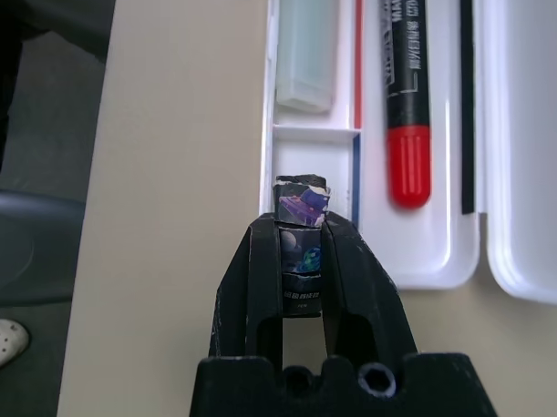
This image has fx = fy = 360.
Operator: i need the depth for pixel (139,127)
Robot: roughly 15.1 cm
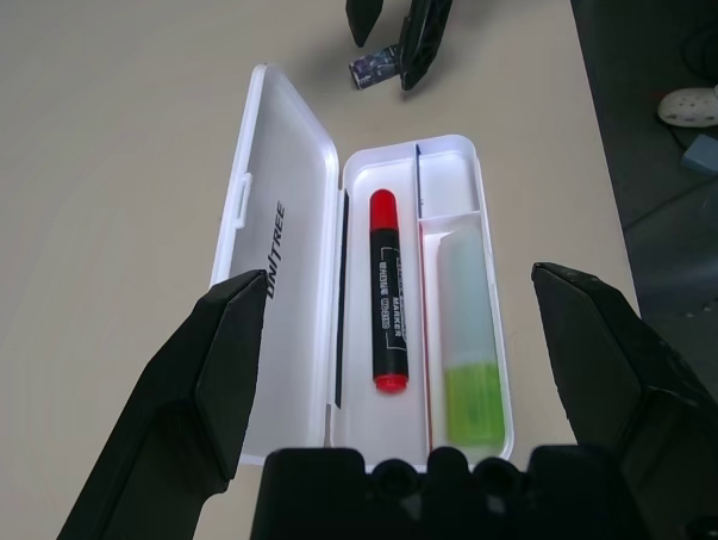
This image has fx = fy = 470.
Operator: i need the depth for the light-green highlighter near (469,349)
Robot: roughly 23.2 cm
